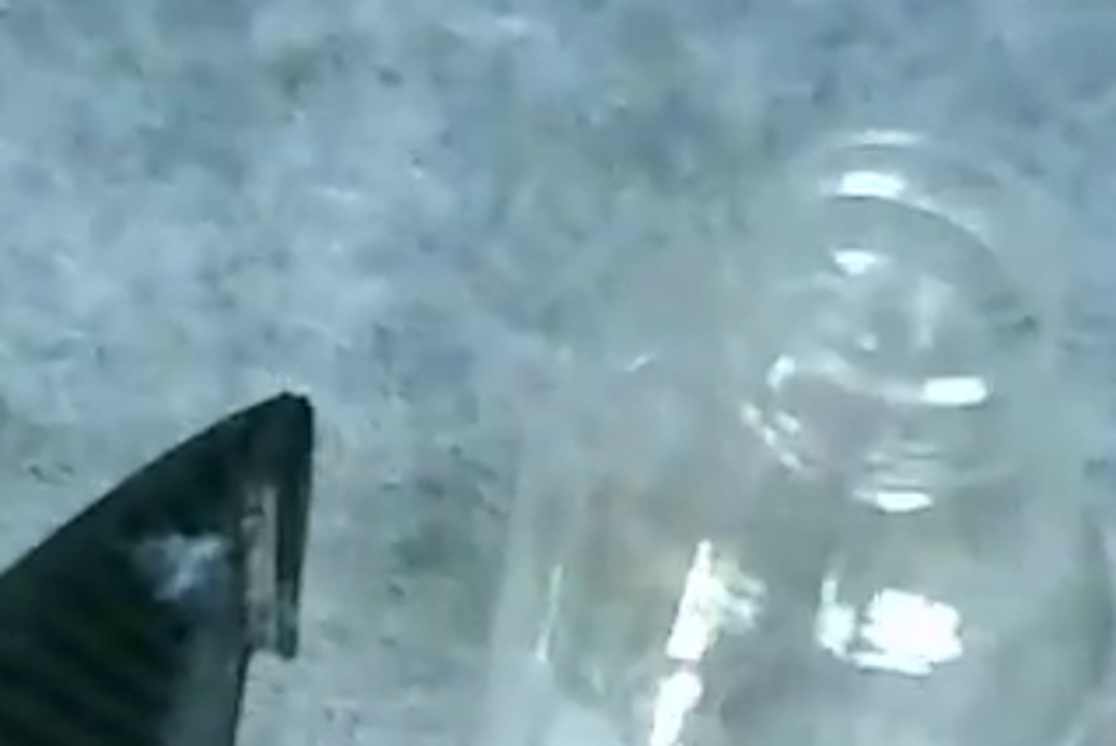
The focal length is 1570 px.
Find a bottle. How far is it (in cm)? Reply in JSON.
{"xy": [806, 625], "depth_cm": 13.9}
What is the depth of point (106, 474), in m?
0.150
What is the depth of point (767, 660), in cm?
14.3
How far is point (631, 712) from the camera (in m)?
0.151
